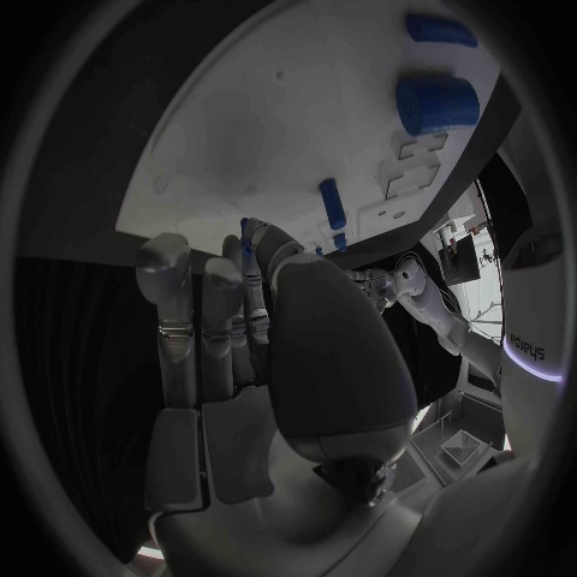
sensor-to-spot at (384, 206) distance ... 8.0 in
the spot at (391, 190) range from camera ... 5.7 in
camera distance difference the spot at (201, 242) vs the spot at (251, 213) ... 1.5 in
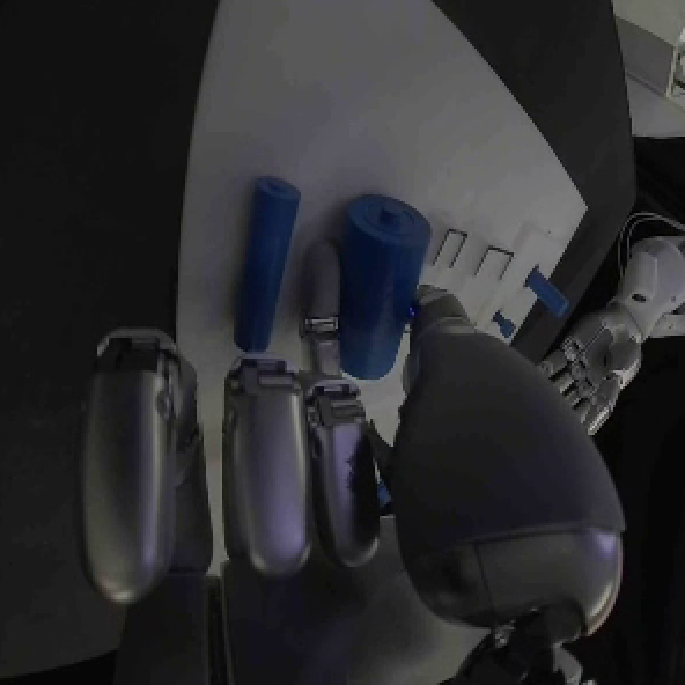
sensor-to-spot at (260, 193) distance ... 3.4 in
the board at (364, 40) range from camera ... 3.1 in
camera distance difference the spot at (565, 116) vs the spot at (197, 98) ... 3.4 in
